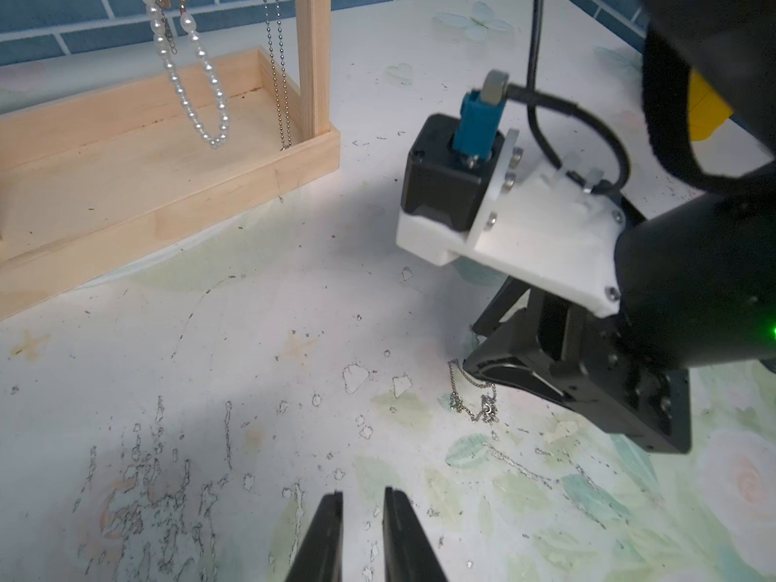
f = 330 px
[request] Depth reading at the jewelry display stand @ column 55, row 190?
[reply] 279 mm.
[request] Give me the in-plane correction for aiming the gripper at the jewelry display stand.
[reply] Left 263 mm; up 50 mm.
